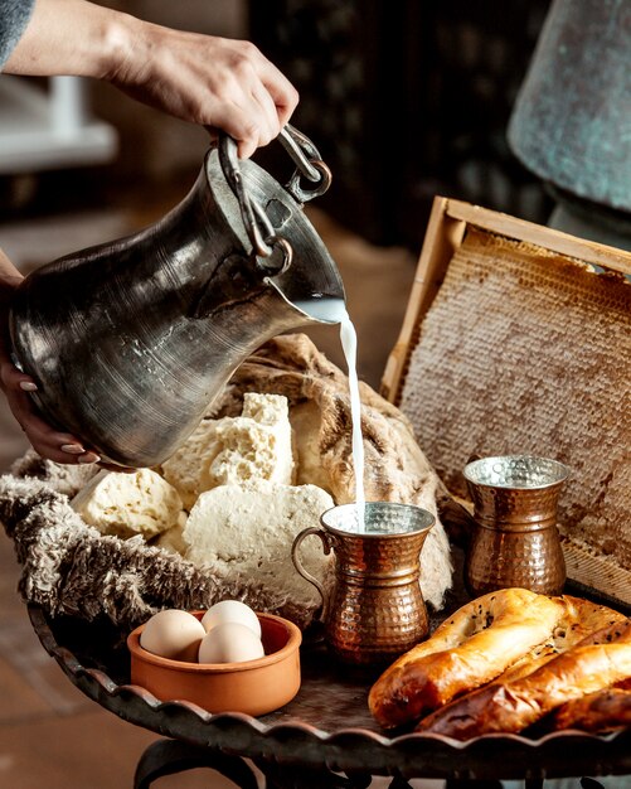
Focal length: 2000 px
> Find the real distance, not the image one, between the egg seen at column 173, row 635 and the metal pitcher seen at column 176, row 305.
0.24 m
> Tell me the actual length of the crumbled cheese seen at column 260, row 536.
0.12 m
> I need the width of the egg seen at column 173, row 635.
0.04 m
